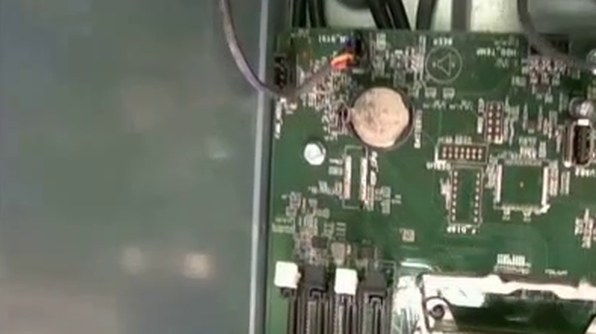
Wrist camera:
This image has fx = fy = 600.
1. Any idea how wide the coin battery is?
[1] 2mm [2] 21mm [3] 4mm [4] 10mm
[2] 21mm
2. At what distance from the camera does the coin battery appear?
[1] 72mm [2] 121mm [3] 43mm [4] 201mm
[4] 201mm
